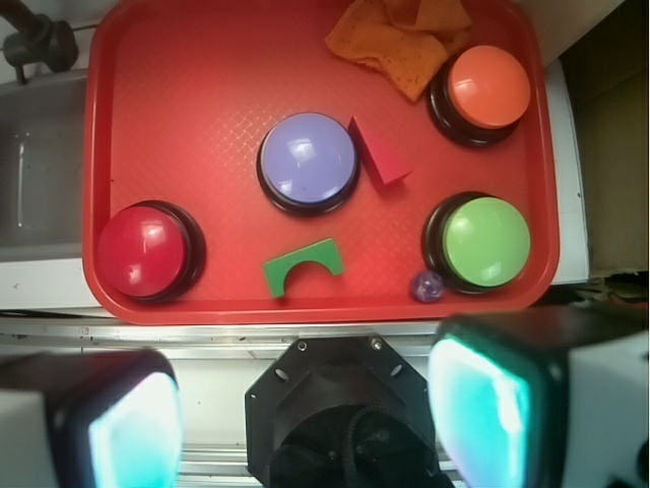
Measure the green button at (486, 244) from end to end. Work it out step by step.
Actual size: about 7.0 cm
Opposite edges: (486, 197), (486, 286)
Apparent size = 286 - 197 = 89 px
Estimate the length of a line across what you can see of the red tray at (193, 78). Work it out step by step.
Actual size: about 41.2 cm
Opposite edges: (85, 162), (553, 162)
Apparent size = 553 - 85 = 468 px
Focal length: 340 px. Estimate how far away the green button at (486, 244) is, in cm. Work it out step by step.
Depth = focal length * actual size / apparent size = 340 * 7.0 / 89 = 26.7 cm
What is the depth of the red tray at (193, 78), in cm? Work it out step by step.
Depth = focal length * actual size / apparent size = 340 * 41.2 / 468 = 29.9 cm
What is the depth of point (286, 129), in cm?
25.6
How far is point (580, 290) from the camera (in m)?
0.32
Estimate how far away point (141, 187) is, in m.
0.28
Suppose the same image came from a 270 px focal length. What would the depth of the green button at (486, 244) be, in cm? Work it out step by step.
Depth = focal length * actual size / apparent size = 270 * 7.0 / 89 = 21.2 cm
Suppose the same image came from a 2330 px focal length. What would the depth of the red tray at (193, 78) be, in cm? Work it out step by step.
Depth = focal length * actual size / apparent size = 2330 * 41.2 / 468 = 205.1 cm
